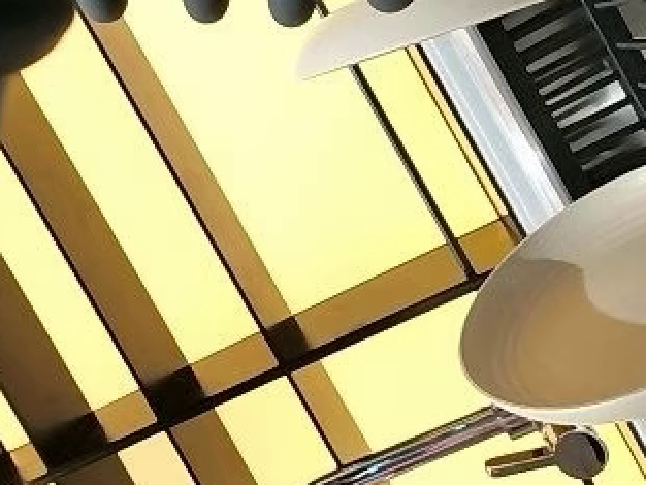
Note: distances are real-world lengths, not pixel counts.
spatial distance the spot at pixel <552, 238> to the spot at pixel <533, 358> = 93 millimeters
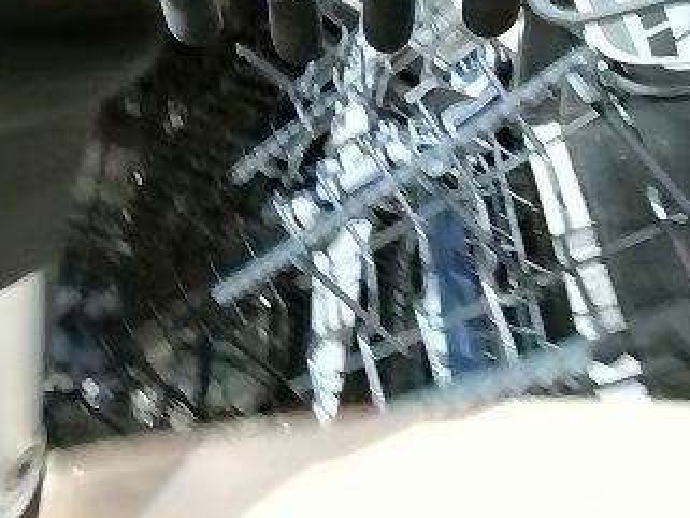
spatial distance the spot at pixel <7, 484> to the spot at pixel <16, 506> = 7 millimeters
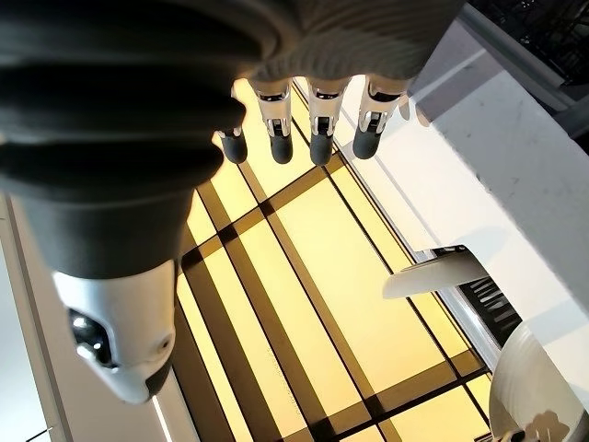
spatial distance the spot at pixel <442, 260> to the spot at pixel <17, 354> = 792 millimeters
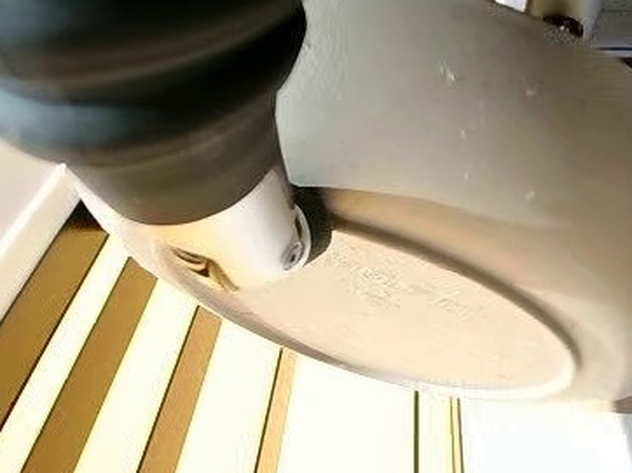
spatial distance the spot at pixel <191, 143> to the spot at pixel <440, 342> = 119 millimeters
